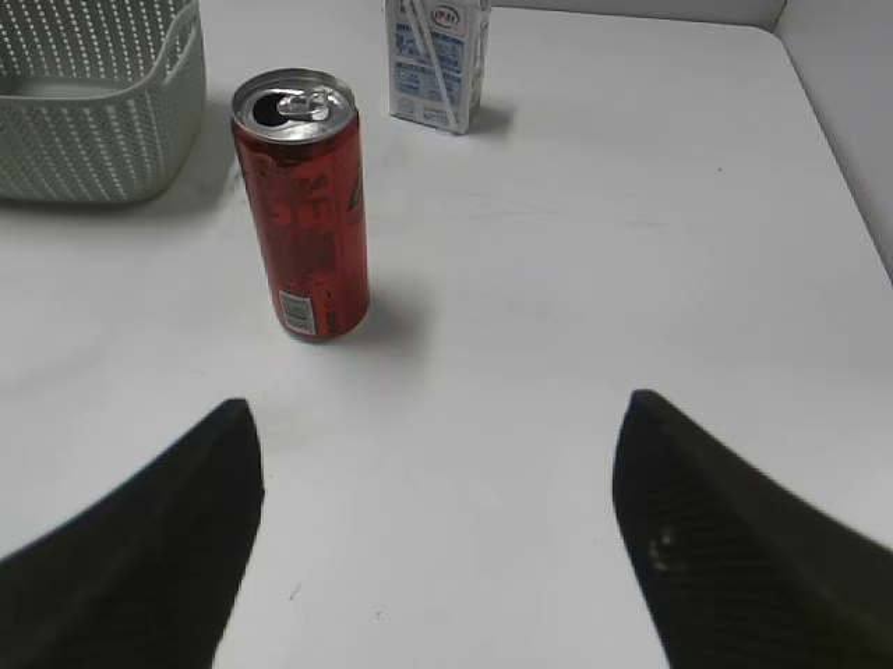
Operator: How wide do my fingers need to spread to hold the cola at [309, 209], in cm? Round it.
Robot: 5
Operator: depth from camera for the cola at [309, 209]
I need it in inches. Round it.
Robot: 12
